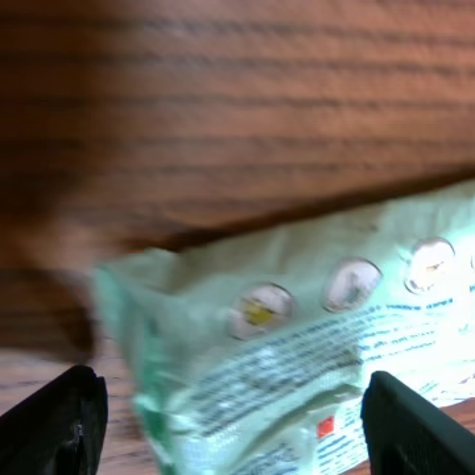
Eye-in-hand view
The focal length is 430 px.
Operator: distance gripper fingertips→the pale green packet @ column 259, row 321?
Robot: Estimated at 1.0in.
